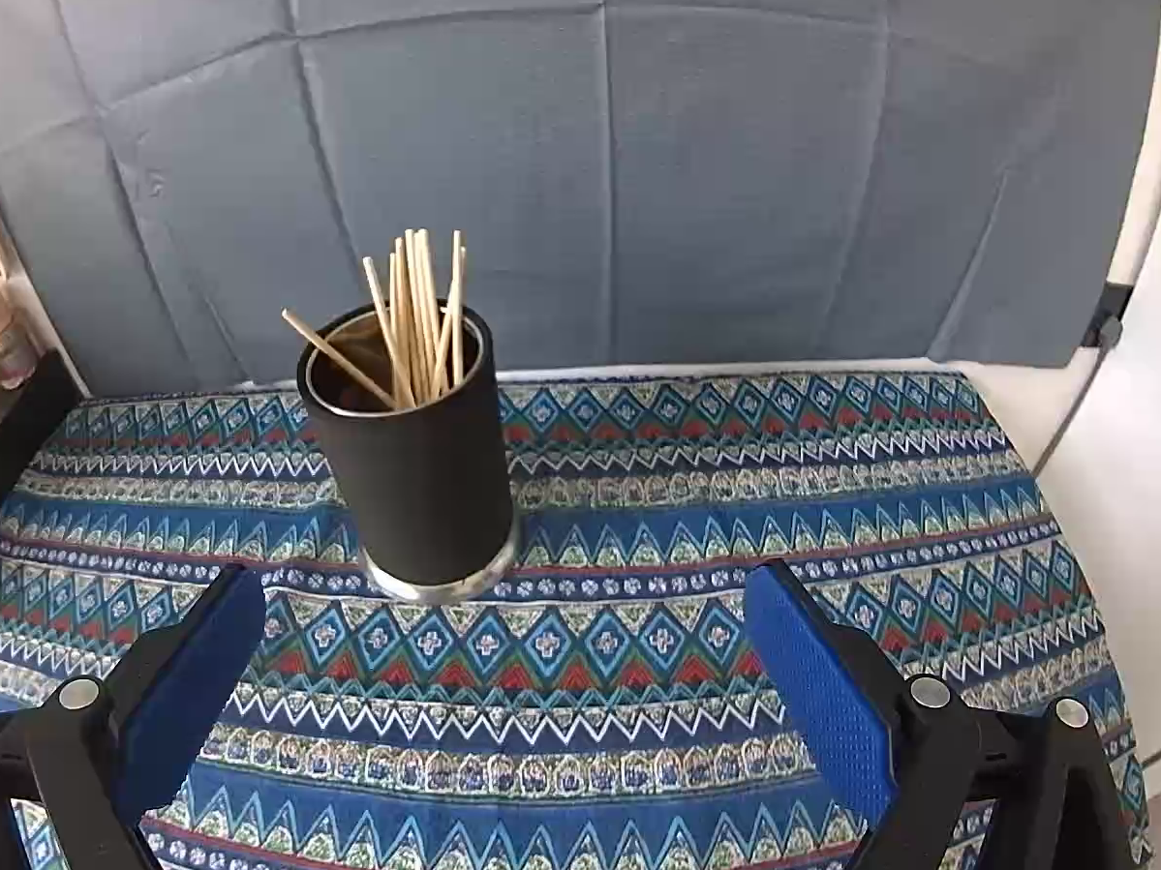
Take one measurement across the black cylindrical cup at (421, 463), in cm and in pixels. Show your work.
Actual span ~ 9.9 cm
Opposite edges: (337, 484), (502, 444)
Span in the image = sqrt((502 - 337)**2 + (484 - 444)**2) = 170 px
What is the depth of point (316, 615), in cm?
38.5
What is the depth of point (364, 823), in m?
0.27
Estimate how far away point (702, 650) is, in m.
0.34
